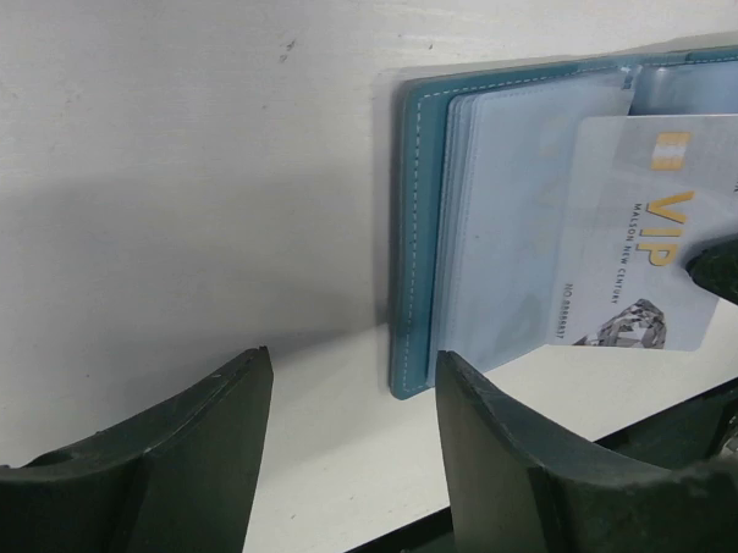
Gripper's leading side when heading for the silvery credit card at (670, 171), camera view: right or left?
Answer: right
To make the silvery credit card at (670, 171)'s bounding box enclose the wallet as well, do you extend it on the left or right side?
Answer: left
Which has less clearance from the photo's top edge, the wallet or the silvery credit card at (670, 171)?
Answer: the silvery credit card
